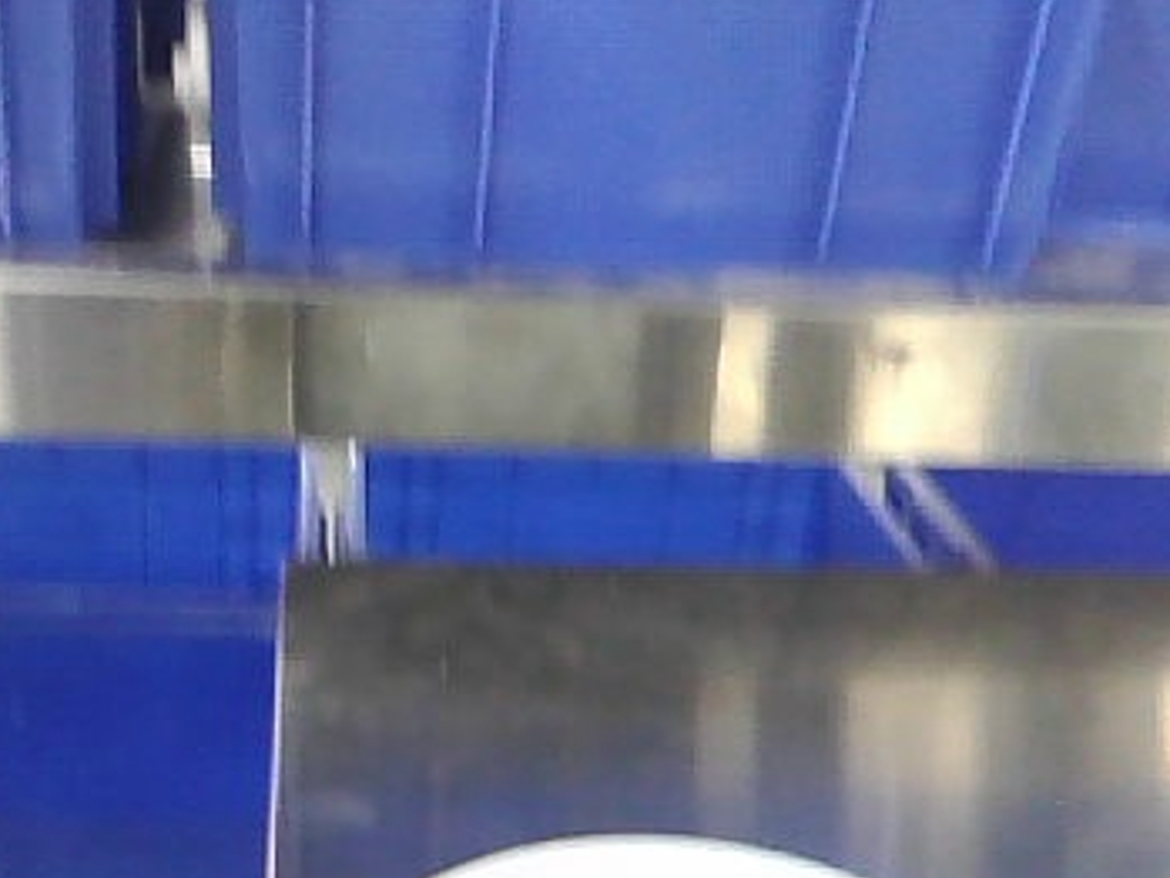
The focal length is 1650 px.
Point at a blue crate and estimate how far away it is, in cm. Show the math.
Pixel: (621, 108)
Endpoints: (216, 110), (1074, 110)
Span in pixels = 1074 - 216 = 858 px
Real span ≈ 32.7 cm
Distance from the camera = focal length · real span / span in pixels = 1650 · 32.7 / 858 = 62.9 cm
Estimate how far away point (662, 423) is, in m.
0.60
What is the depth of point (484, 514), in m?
1.31
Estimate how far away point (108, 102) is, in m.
0.60
